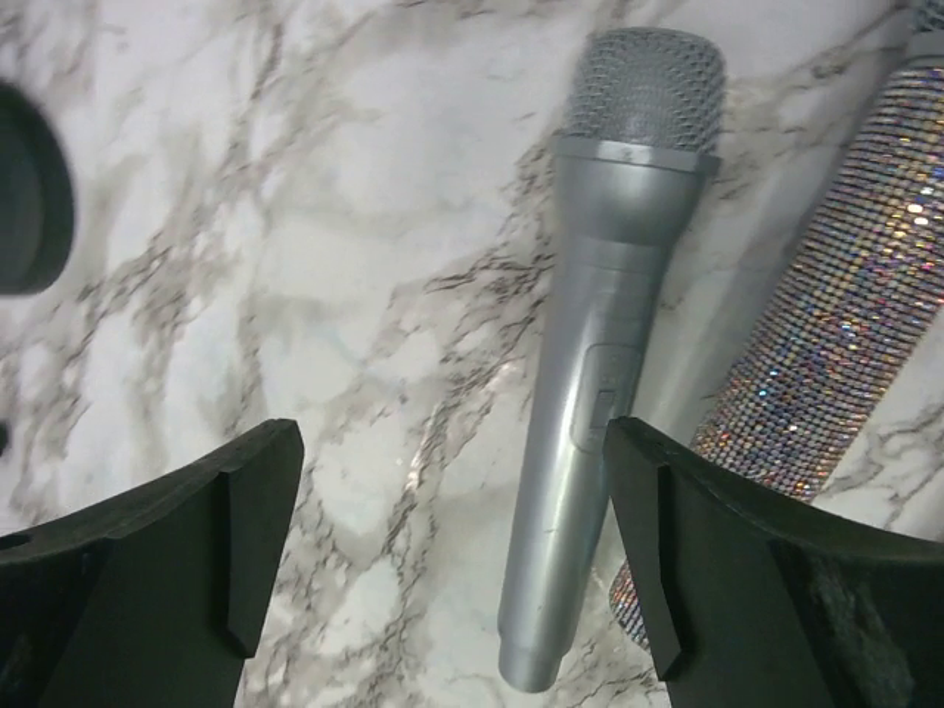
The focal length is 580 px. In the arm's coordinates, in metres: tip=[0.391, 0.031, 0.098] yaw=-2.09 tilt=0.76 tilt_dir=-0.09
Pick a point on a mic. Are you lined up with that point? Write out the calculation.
Mic: pixel (857, 298)
Where the gripper would land if lowered straight down: (538, 370)
Gap right in the image ≈ 0.096 m
Gap up in the image ≈ 0.032 m
Image right, in the arm's axes = (cos(yaw), sin(yaw)) = (cos(-2.09), sin(-2.09)) = (-0.496, -0.868)
Image up, in the arm's axes = (-sin(yaw), cos(yaw)) = (0.868, -0.496)
Move = gap right * image right + gap up * image up = 0.096 * (-0.496, -0.868) + 0.032 * (0.868, -0.496) = (-0.020, -0.099) m
Target = tip + move = (0.391, 0.031) + (-0.020, -0.099) = (0.371, -0.068) m
Distance to move = sqrt((-0.020)^2 + (-0.099)^2) = 0.101 m
Lined up (within 0.02 m)? 0.101 >= 0.02, so no
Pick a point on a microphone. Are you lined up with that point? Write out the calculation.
Microphone: pixel (637, 162)
Where the gripper would land if lowered straight down: (538, 370)
Gap right in the image ≈ 0.040 m
Gap up in the image ≈ 0.068 m
Image right, in the arm's axes = (cos(yaw), sin(yaw)) = (cos(-2.09), sin(-2.09)) = (-0.496, -0.868)
Image up, in the arm's axes = (-sin(yaw), cos(yaw)) = (0.868, -0.496)
Move = gap right * image right + gap up * image up = 0.040 * (-0.496, -0.868) + 0.068 * (0.868, -0.496) = (0.039, -0.068) m
Target = tip + move = (0.391, 0.031) + (0.039, -0.068) = (0.430, -0.037) m
Distance to move = sqrt(0.039^2 + (-0.068)^2) = 0.078 m
Lined up (within 0.02 m)? 0.078 >= 0.02, so no
